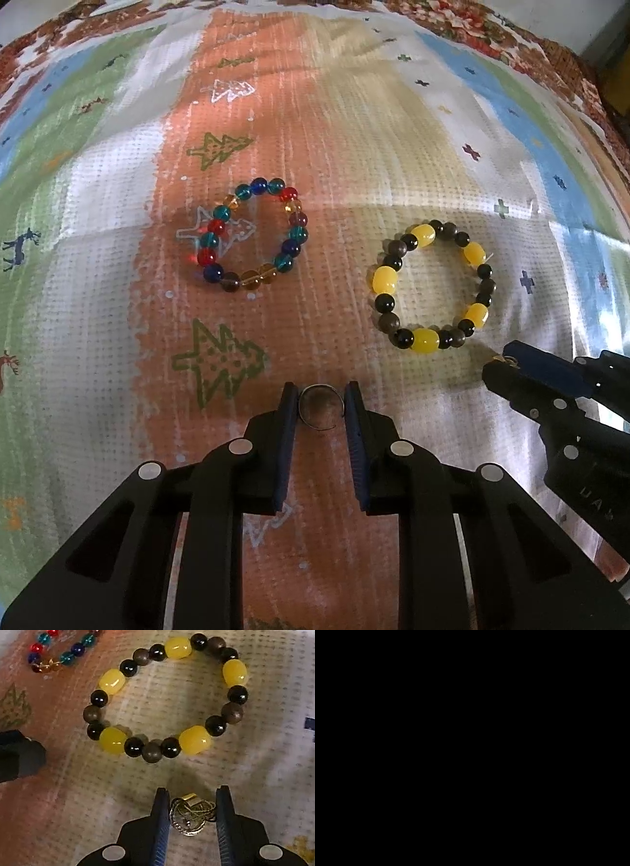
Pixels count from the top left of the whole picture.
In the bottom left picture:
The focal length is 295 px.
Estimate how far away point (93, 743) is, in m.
0.147
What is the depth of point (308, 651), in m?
0.140
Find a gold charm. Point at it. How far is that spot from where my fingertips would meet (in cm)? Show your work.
Where the fingertips would meet: pixel (199, 809), depth: about 12.9 cm
Gold charm: pixel (190, 815), depth: about 12.2 cm
Ahead = object depth - fingertip depth = 12.2 - 12.9 = -0.7 cm
Right of the fingertips: about -0.4 cm
Down from the fingertips: about 0.1 cm
Straight-line distance = sqrt(ahead^2 + right^2 + down^2) = sqrt((-0.7)^2 + (-0.4)^2 + 0.1^2) = 0.8 cm
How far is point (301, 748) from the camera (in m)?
0.123
